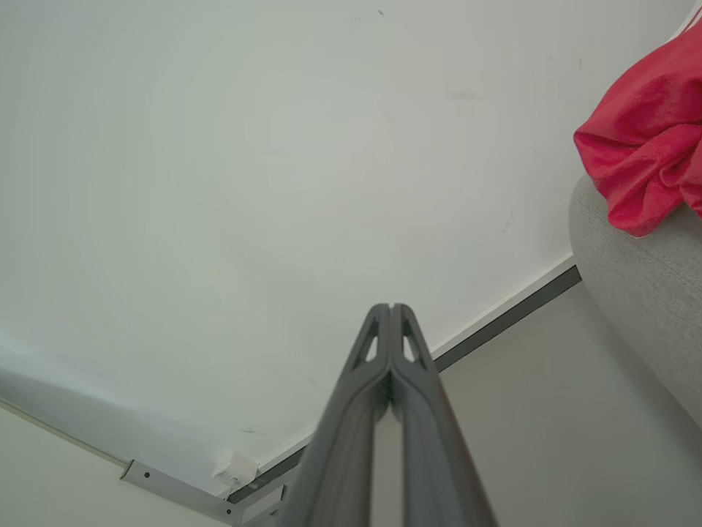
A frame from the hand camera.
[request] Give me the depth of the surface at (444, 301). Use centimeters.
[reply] The depth is 72.0 centimeters.
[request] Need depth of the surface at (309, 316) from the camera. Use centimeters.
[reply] Maybe 75.9 centimeters.
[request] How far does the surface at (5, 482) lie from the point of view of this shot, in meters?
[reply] Roughly 0.671 meters.
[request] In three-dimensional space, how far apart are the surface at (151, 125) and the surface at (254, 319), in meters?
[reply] They're about 0.385 meters apart.
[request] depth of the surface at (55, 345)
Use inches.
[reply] About 33.6 inches from the camera.
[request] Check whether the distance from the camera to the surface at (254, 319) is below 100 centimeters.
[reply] yes
